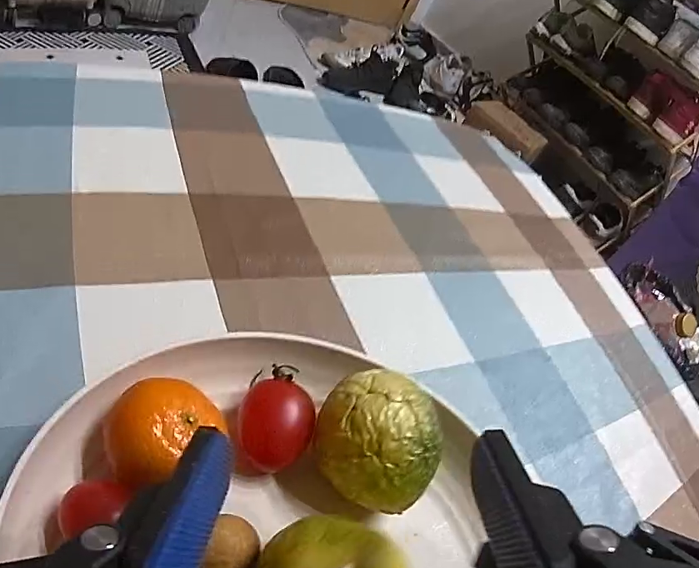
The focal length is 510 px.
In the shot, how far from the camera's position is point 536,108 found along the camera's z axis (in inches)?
63.43

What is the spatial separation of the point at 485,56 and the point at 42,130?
90.01 inches

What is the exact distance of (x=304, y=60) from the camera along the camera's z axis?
1.709 metres

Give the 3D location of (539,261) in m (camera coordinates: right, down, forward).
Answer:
(0.151, -0.018, 0.389)

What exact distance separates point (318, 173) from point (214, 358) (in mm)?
187

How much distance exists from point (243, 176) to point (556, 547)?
0.273 metres

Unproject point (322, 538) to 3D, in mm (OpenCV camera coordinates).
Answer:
(-7, 66, 121)

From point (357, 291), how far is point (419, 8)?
260.6cm

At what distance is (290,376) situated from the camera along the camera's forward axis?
19.0cm

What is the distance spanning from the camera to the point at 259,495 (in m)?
0.174

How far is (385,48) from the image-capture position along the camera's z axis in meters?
1.862

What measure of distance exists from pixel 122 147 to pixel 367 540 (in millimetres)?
257

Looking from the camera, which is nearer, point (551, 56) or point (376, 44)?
point (551, 56)

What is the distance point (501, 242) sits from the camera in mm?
381

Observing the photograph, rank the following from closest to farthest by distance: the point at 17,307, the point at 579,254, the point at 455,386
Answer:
the point at 17,307, the point at 455,386, the point at 579,254

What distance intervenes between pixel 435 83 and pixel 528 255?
1781mm

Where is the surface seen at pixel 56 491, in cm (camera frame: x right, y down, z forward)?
(-9.3, 6.5, 13.3)

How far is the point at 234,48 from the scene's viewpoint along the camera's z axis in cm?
157.7

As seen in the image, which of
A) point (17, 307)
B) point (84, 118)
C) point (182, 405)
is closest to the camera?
point (182, 405)

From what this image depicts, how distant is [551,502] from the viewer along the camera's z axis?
97mm

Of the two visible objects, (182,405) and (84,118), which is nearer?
(182,405)

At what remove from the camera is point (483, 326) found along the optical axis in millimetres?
303

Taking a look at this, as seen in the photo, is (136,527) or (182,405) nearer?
(136,527)
